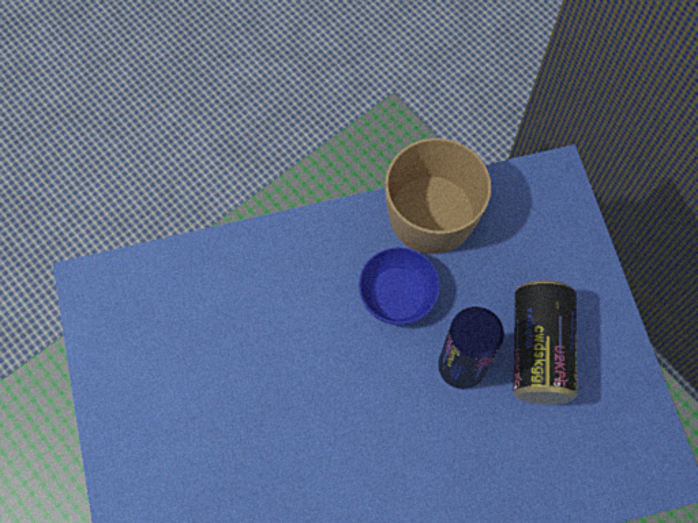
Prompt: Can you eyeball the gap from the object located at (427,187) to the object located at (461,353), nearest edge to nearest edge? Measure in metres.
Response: 0.100

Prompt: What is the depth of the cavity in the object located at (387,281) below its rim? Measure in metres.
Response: 0.029

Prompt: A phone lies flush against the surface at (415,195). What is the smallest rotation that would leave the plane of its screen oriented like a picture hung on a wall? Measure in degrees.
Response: 90

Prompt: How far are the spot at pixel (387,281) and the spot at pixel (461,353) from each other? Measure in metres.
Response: 0.184

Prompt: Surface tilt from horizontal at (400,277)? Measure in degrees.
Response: 0

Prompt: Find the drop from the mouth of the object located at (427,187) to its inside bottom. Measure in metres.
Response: 0.076

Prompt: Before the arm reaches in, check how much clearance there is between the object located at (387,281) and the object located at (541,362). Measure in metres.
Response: 0.083

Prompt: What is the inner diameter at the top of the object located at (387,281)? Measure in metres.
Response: 0.086

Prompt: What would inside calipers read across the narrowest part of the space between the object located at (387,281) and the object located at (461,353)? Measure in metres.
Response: 0.038

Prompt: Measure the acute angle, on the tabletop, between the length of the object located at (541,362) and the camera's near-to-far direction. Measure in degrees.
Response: 4

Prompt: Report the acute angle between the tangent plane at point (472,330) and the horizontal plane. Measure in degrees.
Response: 0

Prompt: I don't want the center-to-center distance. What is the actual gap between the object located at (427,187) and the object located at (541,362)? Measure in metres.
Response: 0.081

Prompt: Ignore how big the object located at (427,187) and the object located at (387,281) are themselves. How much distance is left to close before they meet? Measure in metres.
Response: 0.009

